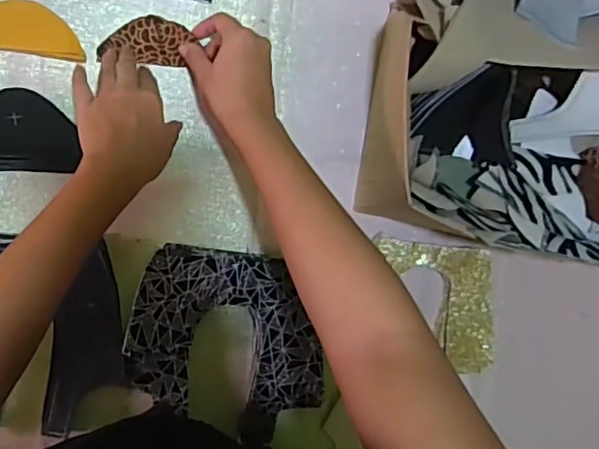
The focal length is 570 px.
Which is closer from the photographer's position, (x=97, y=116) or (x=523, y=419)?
(x=97, y=116)

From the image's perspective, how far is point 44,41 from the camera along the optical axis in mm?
492

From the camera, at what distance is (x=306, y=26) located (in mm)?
586

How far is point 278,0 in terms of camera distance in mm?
578

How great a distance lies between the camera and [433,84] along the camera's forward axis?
0.54 m

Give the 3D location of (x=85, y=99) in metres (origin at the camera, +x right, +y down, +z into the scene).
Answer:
(-0.180, -0.105, 0.455)

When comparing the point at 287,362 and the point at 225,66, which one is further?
the point at 287,362

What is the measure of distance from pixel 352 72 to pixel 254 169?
196 millimetres

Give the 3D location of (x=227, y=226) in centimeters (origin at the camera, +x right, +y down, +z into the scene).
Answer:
(-7.5, 0.3, 56.3)

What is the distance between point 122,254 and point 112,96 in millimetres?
156

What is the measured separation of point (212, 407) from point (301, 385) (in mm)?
92

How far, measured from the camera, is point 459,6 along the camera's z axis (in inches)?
21.06

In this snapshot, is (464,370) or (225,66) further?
(464,370)

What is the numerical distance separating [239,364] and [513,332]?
0.31m

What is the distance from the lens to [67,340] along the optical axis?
501 mm

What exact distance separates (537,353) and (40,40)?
0.62m

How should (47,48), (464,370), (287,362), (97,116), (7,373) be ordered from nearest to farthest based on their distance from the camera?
(7,373) → (97,116) → (47,48) → (287,362) → (464,370)

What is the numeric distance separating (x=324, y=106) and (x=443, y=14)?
0.13 m

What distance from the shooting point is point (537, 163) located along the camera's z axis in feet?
2.08

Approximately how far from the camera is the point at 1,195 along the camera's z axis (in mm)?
490

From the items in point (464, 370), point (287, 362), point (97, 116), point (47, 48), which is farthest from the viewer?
point (464, 370)

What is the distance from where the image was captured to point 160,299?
1.688 ft

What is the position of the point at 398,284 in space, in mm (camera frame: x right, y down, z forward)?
(63, 43, 422)
